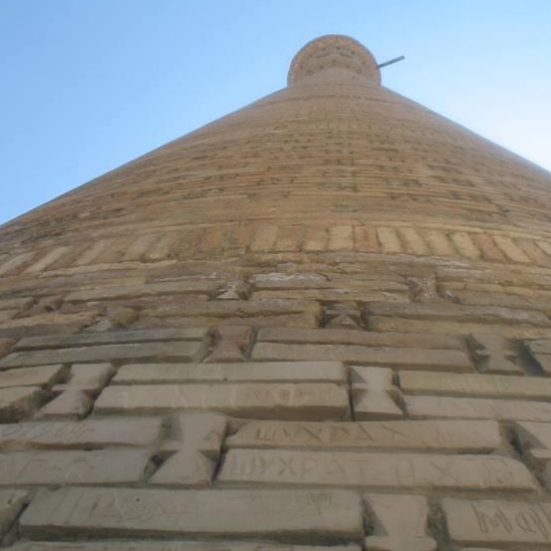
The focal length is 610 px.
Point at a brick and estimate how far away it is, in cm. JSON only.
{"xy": [193, 514], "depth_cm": 47.2}
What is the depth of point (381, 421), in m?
0.563
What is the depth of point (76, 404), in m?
0.580
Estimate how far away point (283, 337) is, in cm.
67.5
